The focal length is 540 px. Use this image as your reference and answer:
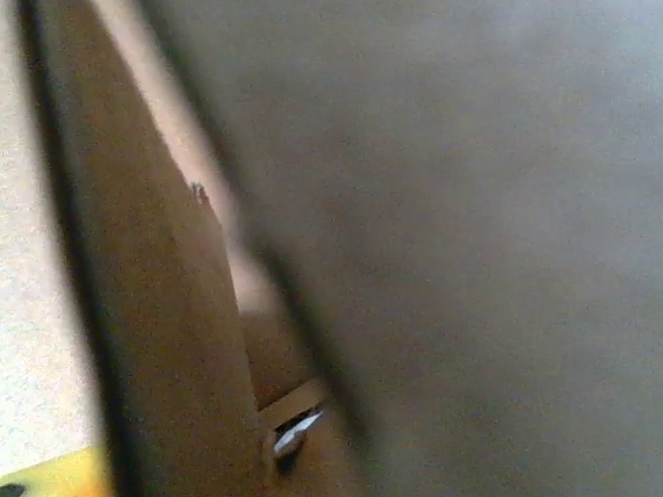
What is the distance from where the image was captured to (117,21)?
183 mm

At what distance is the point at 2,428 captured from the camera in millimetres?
154

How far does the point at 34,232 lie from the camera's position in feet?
0.543

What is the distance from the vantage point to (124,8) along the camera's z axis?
0.606ft

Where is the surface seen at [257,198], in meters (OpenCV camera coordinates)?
(-0.025, -0.017, 0.179)

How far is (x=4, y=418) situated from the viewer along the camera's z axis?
6.08 inches

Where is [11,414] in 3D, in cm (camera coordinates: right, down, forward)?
(-9.1, 4.7, 15.5)

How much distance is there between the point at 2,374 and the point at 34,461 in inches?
1.04

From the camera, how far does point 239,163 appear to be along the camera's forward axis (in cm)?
18.1

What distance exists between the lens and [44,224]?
166 mm

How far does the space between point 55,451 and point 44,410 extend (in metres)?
0.012

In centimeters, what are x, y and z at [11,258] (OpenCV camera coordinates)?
(-9.6, 0.3, 16.3)

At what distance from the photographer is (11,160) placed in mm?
168

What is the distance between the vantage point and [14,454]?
153 mm

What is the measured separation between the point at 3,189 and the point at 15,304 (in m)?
0.036
